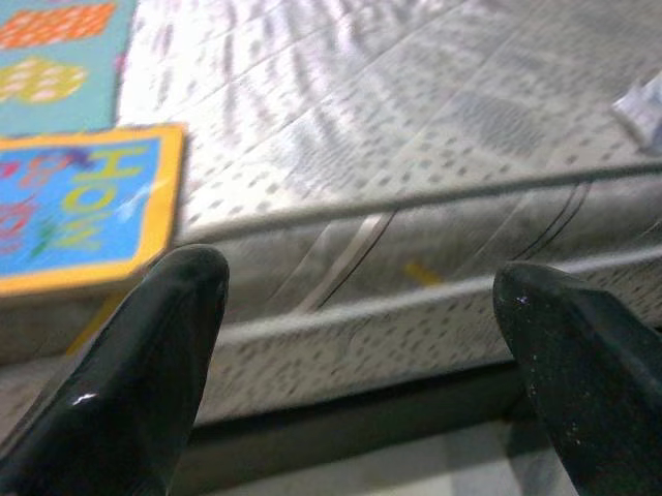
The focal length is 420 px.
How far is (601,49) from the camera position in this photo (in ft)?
1.454

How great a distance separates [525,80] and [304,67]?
218mm

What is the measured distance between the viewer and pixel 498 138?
13.06 inches

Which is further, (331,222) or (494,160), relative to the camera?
(494,160)

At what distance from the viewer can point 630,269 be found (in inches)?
13.01

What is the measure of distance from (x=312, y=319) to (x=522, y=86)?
296 mm

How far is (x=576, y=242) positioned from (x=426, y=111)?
0.529ft

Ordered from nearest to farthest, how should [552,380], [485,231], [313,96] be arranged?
[552,380] < [485,231] < [313,96]

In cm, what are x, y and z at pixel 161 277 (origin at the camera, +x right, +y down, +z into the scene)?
(-3.2, 0.5, 7.7)

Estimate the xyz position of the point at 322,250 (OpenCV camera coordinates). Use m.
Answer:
(-0.008, 0.001, 0.275)

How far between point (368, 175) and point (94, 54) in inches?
14.66

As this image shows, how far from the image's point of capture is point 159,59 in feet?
1.484

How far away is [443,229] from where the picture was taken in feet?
0.936

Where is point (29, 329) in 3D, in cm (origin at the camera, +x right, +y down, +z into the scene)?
(-17.7, 4.7, 24.2)

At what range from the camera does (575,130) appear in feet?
1.107

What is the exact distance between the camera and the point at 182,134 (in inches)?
13.07

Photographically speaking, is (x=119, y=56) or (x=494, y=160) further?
(x=119, y=56)

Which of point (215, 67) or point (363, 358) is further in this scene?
point (215, 67)

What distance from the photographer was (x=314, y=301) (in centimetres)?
28.5

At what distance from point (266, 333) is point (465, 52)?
36.3cm

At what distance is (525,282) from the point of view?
8.6 centimetres

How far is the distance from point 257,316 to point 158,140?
16.2cm

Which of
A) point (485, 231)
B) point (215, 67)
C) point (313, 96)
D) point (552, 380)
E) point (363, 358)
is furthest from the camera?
point (215, 67)
